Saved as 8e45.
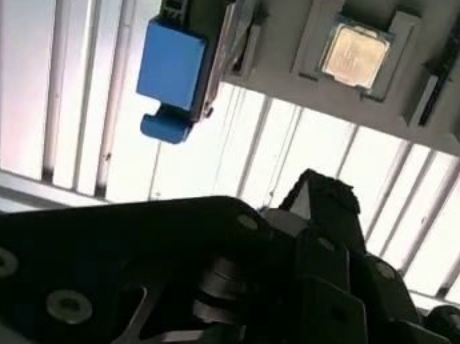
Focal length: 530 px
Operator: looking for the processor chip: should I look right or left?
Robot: right
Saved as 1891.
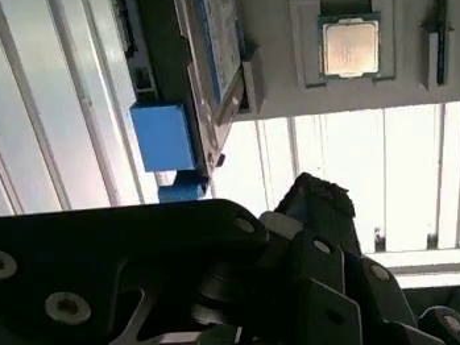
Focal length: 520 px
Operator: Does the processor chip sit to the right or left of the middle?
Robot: right
